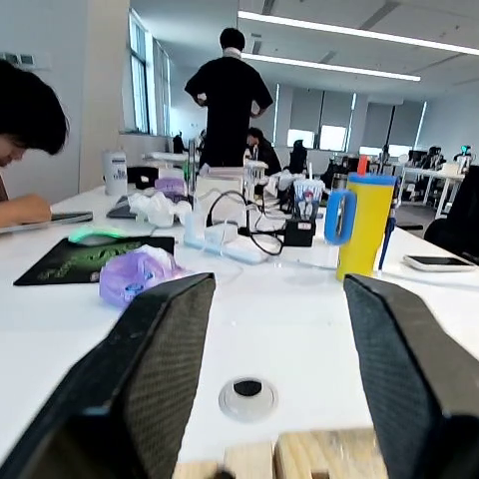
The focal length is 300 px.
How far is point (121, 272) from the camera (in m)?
0.43
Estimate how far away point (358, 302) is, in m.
0.09
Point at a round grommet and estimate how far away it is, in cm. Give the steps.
Position in the image: (247, 399)
Endpoints: (219, 399), (276, 399)
Span in pixels = 276 − 219 = 57 px
Actual span ≈ 5.7 cm
Depth = focal length × actual span / span in pixels = 300 × 5.7 / 57 = 30.0 cm
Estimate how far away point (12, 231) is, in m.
0.67
